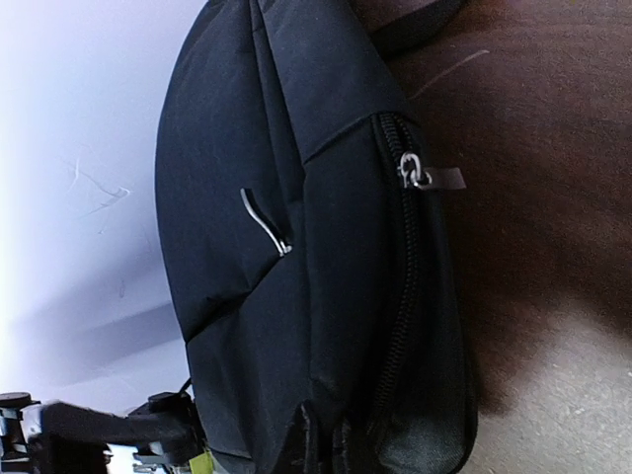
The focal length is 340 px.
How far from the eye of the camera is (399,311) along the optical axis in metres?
0.10

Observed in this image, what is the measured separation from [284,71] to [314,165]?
0.189 feet

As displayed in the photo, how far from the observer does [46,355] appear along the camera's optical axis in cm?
43.9

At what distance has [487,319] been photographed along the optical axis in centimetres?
14.3

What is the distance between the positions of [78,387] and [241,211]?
609mm

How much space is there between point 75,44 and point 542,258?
57.5cm

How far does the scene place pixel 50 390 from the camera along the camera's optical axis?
0.46 meters

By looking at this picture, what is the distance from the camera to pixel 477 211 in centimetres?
14.8

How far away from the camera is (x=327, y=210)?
113mm

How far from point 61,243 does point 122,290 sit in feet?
0.44

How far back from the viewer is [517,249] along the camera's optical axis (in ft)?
0.43

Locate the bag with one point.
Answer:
(296, 247)

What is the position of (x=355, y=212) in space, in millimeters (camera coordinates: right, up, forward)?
(11, 7, 107)

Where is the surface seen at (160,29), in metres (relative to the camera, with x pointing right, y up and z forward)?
(-0.244, 0.313, 0.403)

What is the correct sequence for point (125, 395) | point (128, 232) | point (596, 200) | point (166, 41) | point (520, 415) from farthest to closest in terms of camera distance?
1. point (125, 395)
2. point (128, 232)
3. point (166, 41)
4. point (520, 415)
5. point (596, 200)

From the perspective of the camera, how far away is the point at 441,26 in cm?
15.1

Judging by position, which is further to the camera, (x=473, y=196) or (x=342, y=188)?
(x=473, y=196)

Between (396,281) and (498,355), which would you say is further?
(498,355)
